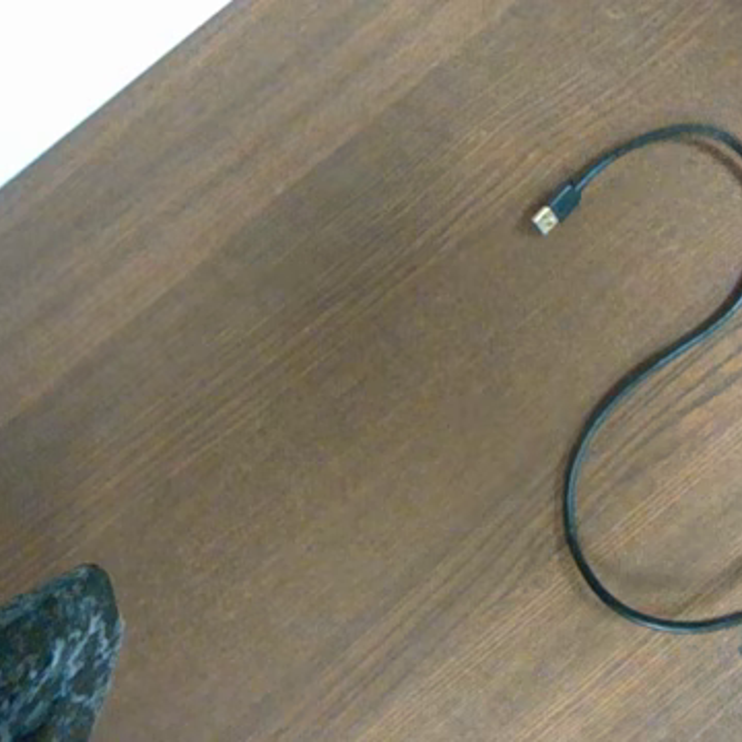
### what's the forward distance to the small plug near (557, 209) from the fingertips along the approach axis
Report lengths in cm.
33.1

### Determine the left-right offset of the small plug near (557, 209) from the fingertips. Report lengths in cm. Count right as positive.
+6.3

